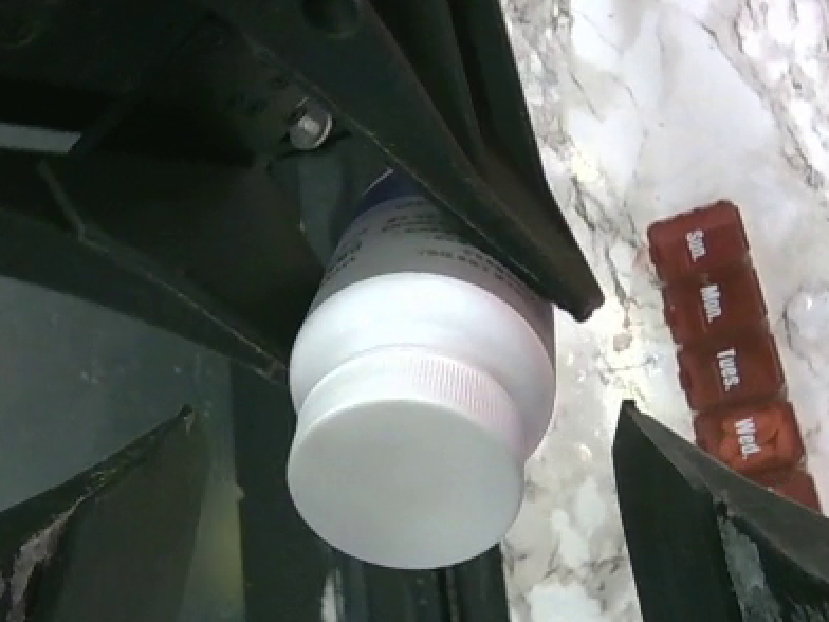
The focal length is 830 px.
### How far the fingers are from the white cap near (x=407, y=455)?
1.8 centimeters.

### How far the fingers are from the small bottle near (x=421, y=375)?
2.3 centimeters.

